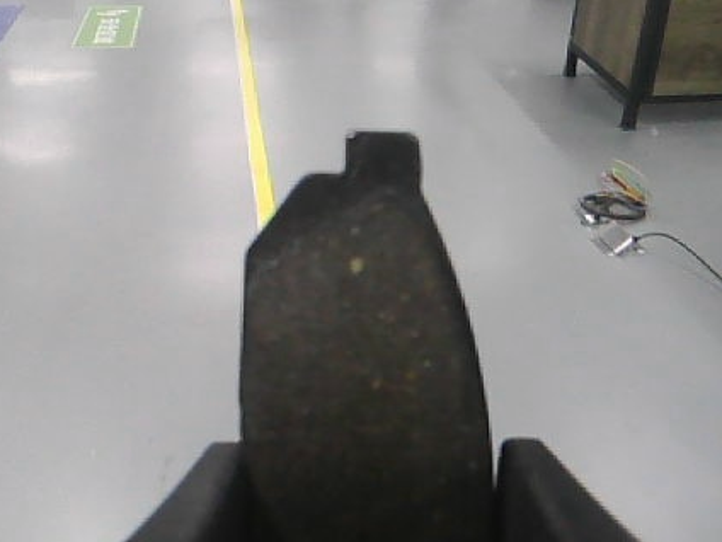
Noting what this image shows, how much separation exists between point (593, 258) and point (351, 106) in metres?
1.29

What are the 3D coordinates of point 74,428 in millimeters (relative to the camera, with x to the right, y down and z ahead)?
(-548, 302, 1613)

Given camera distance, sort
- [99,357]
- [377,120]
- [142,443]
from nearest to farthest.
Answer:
[142,443], [99,357], [377,120]

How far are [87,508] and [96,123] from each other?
1850 mm

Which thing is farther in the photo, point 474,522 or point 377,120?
point 377,120

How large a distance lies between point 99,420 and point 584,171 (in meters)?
1.77

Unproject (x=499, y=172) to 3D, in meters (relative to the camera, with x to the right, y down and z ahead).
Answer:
(0.448, -0.316, 2.707)

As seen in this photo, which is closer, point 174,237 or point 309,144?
point 174,237

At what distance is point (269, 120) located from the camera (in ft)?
9.96

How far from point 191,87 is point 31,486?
2153 mm

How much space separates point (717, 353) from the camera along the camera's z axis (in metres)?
1.87

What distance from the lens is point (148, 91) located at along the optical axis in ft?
10.78

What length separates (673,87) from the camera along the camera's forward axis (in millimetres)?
3044

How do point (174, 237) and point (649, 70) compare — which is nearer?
point (174, 237)

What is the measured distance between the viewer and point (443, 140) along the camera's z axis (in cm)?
292.8

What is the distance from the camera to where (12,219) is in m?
2.36

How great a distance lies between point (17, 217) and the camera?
2368 millimetres

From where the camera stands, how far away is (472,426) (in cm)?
11.2

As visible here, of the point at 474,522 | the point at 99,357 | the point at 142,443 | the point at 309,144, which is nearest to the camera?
the point at 474,522

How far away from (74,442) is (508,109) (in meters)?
2.18

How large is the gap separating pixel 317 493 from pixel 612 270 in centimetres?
217.9

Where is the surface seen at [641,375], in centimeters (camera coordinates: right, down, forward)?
(60.4, 22.7, 180.0)

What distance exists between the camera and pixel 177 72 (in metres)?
3.48
